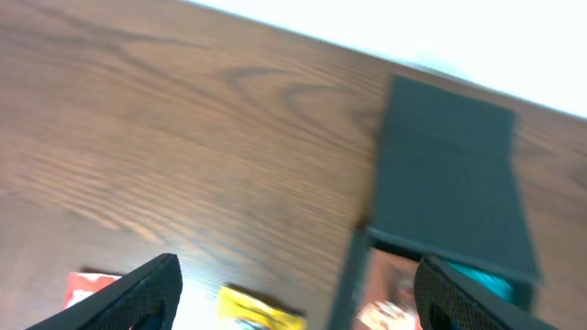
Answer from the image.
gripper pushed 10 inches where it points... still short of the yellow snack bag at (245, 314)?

no

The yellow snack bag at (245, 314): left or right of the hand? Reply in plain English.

To reach the yellow snack bag at (245, 314), the hand has to go left.

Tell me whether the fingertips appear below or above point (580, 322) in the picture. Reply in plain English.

The fingertips appear above point (580, 322) in the picture.

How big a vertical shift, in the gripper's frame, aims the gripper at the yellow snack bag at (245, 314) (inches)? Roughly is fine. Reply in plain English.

In the eye-in-hand camera, the up/down gap between the gripper's aim and the yellow snack bag at (245, 314) is 10 inches down.

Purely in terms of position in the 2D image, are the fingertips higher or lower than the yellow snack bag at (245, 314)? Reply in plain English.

The fingertips are higher in the 2D image.

